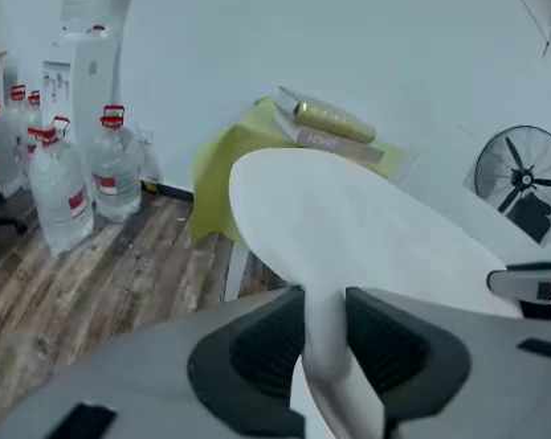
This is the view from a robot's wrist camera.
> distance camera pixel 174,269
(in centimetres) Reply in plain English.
The camera is separated from pixel 174,269 by 99.2 cm.
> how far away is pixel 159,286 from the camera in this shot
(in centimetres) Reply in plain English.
Along the camera's viewing axis, pixel 159,286 is 90.8 cm out.
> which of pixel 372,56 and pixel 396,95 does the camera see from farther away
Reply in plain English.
Of pixel 372,56 and pixel 396,95, the one with the larger depth is pixel 396,95.
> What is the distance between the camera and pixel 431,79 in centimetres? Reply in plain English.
From the look of it, pixel 431,79 is 70.7 cm from the camera.
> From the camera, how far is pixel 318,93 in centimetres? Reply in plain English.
From the lens, pixel 318,93 is about 85.9 cm away.
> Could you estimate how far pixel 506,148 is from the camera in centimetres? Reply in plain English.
Pixel 506,148 lies at roughly 79.8 cm from the camera.
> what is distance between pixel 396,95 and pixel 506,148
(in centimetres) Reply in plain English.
A straight line from pixel 396,95 to pixel 506,148 would be 108.0 cm long.
